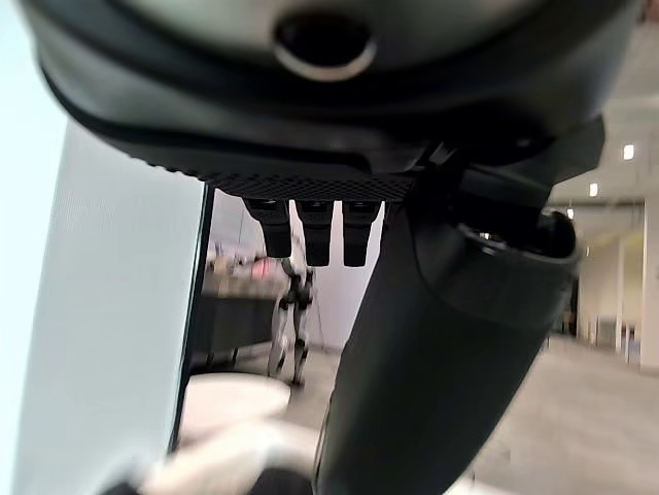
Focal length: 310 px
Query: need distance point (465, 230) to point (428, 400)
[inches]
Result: 1.6 inches.
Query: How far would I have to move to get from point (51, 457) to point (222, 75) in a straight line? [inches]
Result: 10.2 inches.
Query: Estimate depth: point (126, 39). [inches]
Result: 1.8 inches.
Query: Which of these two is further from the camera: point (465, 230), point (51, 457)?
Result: Point (51, 457).
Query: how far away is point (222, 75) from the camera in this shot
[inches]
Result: 1.9 inches.
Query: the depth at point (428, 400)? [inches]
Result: 2.9 inches.
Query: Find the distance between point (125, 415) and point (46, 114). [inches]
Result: 7.7 inches.
